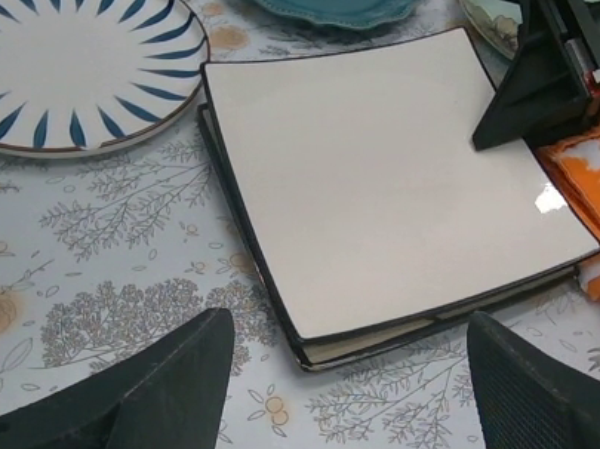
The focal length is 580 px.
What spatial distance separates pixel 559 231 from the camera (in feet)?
1.22

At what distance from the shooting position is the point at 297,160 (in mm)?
390

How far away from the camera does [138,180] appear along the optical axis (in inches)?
15.59

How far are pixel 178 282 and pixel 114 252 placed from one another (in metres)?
0.04

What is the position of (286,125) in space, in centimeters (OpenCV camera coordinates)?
(-0.8, -6.8, 40.6)

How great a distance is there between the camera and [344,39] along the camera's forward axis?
511mm

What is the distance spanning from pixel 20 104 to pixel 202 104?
12.0cm

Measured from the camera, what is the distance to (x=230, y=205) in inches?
14.81

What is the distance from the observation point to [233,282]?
0.36 metres

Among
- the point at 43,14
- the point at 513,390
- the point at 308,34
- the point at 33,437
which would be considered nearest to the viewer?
the point at 33,437

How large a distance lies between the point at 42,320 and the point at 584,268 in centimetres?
34.0

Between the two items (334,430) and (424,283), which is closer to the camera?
(334,430)

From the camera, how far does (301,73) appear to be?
0.44 m

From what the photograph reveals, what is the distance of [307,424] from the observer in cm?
31.6

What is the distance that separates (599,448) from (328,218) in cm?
30.4

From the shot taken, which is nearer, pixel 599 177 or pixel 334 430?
pixel 334 430

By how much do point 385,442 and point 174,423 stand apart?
236mm

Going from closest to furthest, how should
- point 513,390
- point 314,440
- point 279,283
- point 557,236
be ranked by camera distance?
point 513,390
point 314,440
point 279,283
point 557,236

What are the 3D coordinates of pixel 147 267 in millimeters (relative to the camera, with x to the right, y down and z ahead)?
(-91, 26, 359)

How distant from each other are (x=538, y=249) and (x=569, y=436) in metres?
0.31

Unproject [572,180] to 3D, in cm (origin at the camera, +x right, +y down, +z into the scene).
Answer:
(19.1, -3.1, 39.3)

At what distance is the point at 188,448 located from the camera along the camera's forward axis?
0.377 ft

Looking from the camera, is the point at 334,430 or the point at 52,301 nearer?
the point at 334,430
